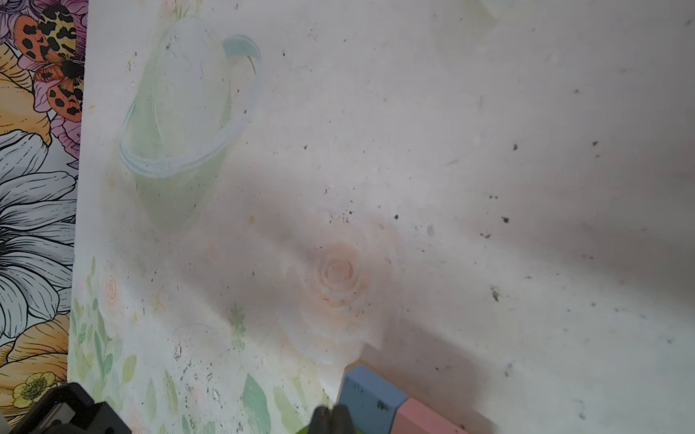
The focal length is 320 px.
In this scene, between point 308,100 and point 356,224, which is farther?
point 308,100

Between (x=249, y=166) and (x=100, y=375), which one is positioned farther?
(x=100, y=375)

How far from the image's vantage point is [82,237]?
0.475 metres

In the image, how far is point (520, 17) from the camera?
5.66 inches

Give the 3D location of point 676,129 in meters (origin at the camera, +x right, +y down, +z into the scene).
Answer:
(0.110, -0.027, 0.115)

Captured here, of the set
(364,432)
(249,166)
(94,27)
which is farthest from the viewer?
(94,27)

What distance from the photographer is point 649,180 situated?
11.8 centimetres

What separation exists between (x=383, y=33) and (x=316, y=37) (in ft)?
0.164

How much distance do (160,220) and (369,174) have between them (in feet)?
0.841

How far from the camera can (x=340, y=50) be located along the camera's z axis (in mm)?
198

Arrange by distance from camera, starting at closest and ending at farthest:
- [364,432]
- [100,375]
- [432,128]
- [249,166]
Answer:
[364,432] < [432,128] < [249,166] < [100,375]

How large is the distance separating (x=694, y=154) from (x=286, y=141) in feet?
0.632

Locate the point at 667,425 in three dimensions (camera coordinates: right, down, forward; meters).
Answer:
(0.110, 0.067, 0.109)

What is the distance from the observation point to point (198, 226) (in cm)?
28.3

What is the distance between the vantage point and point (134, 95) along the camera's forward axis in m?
0.371

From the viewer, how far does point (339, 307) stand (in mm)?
189

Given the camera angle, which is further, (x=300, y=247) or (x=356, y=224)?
(x=300, y=247)

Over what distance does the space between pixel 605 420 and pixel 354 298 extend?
11.6 centimetres

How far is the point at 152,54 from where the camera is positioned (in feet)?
1.137

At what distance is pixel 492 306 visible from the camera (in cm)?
14.2

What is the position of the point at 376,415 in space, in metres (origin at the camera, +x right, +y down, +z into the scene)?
(0.013, 0.085, 0.138)

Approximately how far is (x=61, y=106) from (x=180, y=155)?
37.2cm

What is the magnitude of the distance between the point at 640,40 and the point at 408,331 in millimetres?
140
